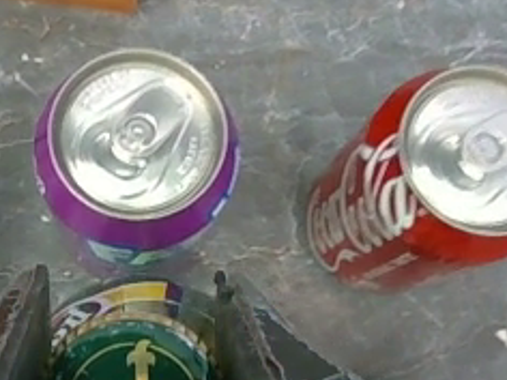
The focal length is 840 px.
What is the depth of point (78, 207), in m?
0.25
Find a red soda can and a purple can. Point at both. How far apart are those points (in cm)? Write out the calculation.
Red soda can: at (454, 179), depth ~ 25.2 cm
Purple can: at (134, 149), depth ~ 25.1 cm
Difference in the image plane ~ 9.7 cm
Depth difference = 25.2 - 25.1 = 0.1 cm
Total distance = sqrt(difference in the image plane**2 + depth difference**2) = sqrt(9.7**2 + 0.1**2) = 9.7 cm
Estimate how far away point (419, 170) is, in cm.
25.3
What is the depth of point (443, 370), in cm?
35.2
